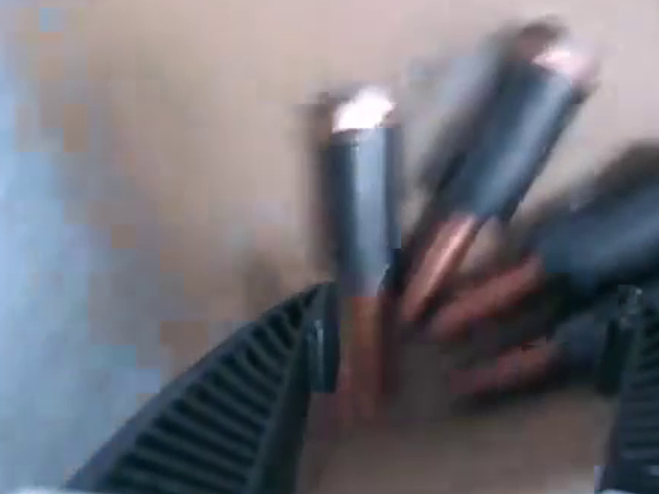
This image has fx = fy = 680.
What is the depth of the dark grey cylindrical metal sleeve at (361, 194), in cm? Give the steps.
Actual size ≈ 3.6 cm
Edge pixels: (361, 130), (361, 295)
Apparent size = 295 - 130 = 165 px
Depth = focal length × actual size / apparent size = 680 × 3.6 / 165 = 14.8 cm
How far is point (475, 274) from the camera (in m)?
0.157
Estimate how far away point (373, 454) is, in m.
0.151
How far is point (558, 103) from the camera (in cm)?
13.8
